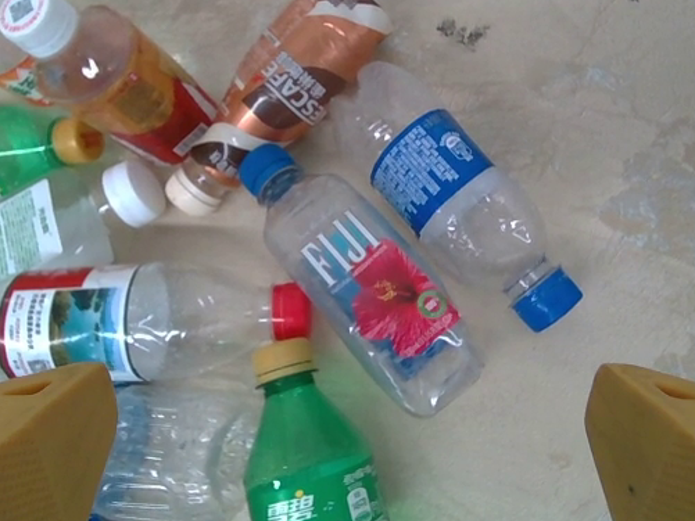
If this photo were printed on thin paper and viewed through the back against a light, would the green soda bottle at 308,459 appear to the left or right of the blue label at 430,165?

Right.

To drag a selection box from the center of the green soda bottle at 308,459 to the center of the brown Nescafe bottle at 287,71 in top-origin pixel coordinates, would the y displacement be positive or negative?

Negative.

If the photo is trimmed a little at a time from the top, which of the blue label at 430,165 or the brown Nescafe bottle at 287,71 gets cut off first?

The brown Nescafe bottle.

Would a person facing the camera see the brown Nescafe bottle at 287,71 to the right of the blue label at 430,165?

Yes.

